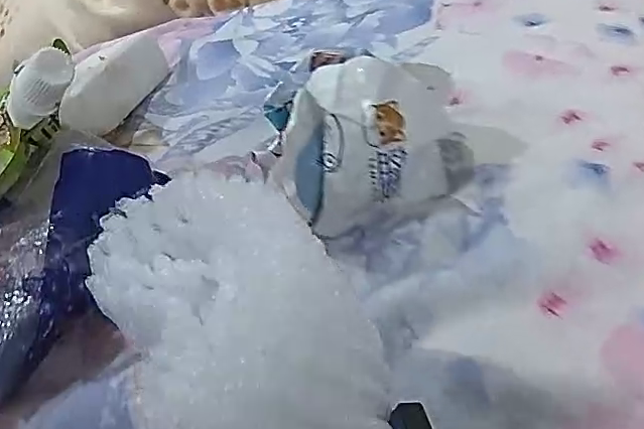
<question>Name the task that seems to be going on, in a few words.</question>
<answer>Possibly tidying items on a bed</answer>
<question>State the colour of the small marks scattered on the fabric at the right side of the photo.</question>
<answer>The small marks on the fabric at the right are pink-red and blue.</answer>
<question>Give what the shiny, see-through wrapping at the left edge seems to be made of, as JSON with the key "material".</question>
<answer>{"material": "plastic"}</answer>
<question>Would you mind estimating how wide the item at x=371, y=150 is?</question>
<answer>5.5 centimetres</answer>
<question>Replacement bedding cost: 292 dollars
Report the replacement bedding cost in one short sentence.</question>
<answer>The replacement bedding cost is 292 dollars.</answer>
